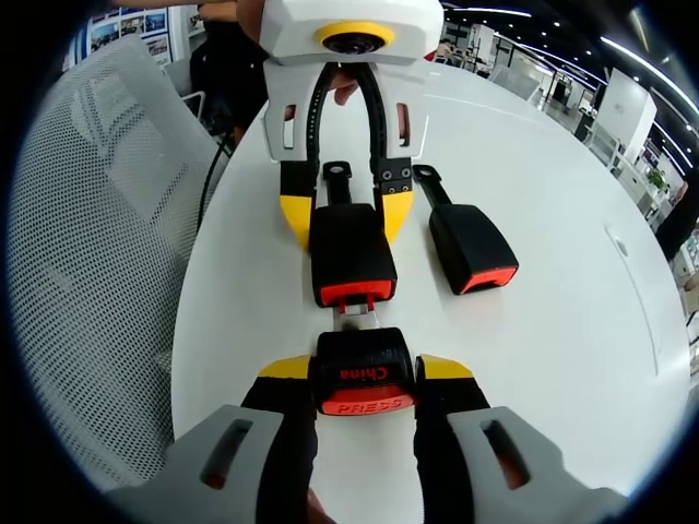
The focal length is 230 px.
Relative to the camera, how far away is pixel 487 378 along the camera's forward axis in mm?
123

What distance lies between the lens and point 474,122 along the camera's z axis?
0.346 meters

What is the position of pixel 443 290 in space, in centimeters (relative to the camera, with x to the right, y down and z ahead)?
(6.2, 2.1, 16.0)

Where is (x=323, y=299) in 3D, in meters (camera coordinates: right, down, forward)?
(-0.021, 0.023, 0.138)

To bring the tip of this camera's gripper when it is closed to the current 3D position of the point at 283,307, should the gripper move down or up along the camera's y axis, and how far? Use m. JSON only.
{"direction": "up", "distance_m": 0.031}

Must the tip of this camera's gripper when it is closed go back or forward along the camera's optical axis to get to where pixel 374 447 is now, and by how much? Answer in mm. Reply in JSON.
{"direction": "back", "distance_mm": 25}

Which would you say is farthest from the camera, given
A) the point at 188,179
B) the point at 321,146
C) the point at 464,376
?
the point at 321,146

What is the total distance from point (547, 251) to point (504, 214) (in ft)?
0.217

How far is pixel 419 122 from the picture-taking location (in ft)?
0.381

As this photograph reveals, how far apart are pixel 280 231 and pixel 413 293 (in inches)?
4.59

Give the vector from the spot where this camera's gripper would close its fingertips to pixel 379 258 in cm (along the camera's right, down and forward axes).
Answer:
(0.9, -6.4, 1.5)

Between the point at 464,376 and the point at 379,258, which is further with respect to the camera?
the point at 379,258

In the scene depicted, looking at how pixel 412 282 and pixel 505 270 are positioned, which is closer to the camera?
pixel 505 270

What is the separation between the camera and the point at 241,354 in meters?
0.127

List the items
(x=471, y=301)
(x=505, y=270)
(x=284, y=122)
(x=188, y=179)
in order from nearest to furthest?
(x=284, y=122) < (x=505, y=270) < (x=471, y=301) < (x=188, y=179)

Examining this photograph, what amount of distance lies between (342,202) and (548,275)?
21.3 cm

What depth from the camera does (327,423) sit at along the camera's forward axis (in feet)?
0.355

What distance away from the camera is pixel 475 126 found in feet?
1.099

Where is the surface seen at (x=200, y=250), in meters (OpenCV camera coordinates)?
(-0.139, -0.010, 0.171)

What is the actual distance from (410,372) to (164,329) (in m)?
0.189

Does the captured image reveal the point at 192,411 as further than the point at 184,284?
No

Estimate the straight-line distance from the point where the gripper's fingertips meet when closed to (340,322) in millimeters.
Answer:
32

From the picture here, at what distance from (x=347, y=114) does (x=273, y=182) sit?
201mm

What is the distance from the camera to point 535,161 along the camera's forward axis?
11.52 inches

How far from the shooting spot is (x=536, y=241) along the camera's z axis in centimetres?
19.3

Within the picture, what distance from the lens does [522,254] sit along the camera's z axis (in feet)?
0.601

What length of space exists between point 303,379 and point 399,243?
0.419ft
